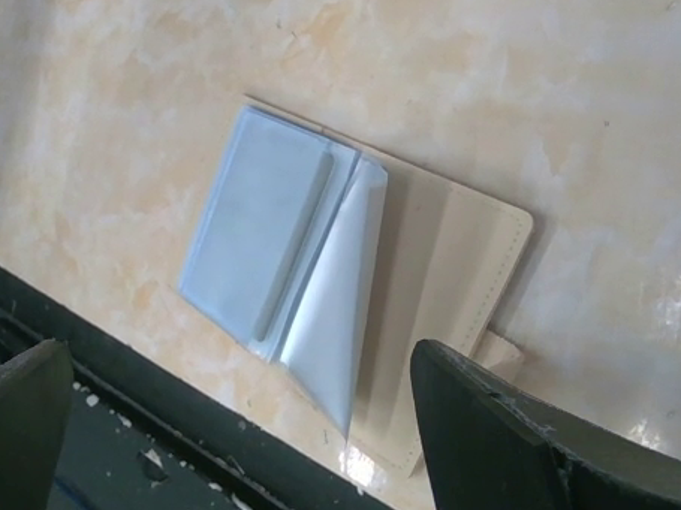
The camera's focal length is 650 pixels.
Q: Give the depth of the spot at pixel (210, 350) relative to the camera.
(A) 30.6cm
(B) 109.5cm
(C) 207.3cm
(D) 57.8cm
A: (A)
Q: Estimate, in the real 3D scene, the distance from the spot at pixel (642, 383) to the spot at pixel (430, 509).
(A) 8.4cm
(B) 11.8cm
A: (A)
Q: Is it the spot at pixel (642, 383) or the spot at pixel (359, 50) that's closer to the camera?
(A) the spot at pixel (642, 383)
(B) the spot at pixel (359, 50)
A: (A)
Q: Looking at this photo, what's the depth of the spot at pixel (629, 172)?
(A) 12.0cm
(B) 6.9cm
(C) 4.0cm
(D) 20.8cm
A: (D)
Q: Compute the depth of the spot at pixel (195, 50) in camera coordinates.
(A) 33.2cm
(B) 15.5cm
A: (A)
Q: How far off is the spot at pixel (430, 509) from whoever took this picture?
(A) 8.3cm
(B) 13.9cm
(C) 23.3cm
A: (C)
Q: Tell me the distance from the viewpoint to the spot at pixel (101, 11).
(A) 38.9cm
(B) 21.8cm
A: (A)
